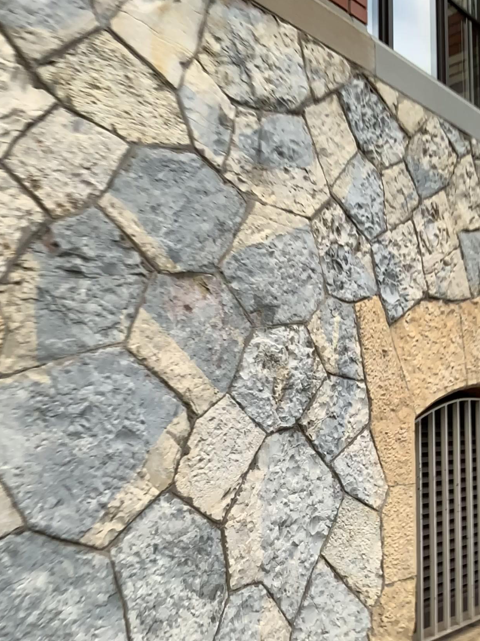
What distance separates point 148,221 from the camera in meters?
1.69

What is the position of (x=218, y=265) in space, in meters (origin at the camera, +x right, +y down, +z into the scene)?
(-0.07, -0.16, 1.86)

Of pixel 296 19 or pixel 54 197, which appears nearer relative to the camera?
pixel 54 197

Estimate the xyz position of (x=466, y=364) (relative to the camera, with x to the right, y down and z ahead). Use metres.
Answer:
(1.01, 0.20, 2.81)

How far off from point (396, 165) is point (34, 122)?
1.60 metres

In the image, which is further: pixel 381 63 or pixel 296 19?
pixel 381 63

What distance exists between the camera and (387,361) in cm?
245

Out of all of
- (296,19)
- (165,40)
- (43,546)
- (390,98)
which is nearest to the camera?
(43,546)

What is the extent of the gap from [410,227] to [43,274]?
170 centimetres

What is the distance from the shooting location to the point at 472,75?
411cm

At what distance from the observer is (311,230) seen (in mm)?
2177

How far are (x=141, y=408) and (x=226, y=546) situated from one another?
0.50 metres

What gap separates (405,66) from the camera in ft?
9.05

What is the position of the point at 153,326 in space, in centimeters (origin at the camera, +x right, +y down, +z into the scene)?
(-23, 2, 168)

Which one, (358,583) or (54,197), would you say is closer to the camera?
(54,197)

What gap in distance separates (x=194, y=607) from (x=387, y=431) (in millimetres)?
1063

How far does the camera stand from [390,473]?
241 centimetres

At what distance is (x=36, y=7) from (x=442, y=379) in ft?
6.82

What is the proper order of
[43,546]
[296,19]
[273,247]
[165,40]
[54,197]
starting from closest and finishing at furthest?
[43,546]
[54,197]
[165,40]
[273,247]
[296,19]

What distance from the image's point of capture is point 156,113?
1.74 m

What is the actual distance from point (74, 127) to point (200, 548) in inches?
45.7

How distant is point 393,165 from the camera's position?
102 inches

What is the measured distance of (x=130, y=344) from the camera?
1.62m
